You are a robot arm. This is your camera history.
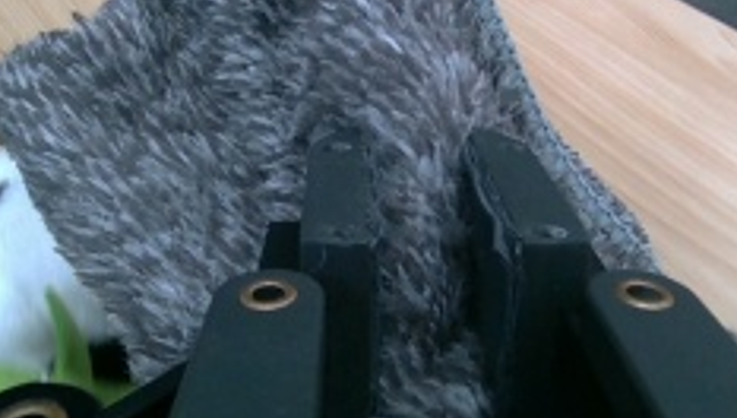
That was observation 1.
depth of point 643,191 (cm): 32.2
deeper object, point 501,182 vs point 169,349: point 169,349
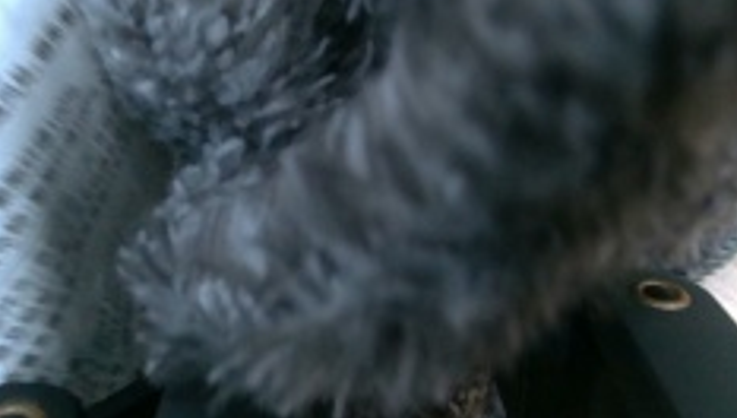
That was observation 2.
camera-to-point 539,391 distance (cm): 8.1
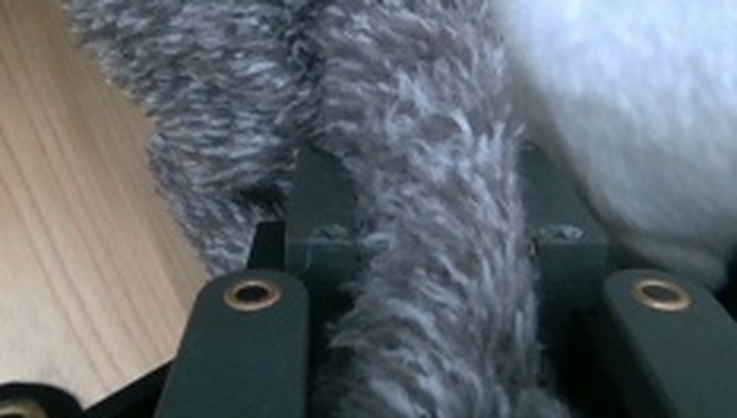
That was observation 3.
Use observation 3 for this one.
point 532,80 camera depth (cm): 10.6
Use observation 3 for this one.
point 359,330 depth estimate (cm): 7.2
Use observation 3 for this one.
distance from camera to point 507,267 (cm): 7.4
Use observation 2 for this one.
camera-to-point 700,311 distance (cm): 7.4
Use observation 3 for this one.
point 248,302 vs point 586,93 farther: point 586,93
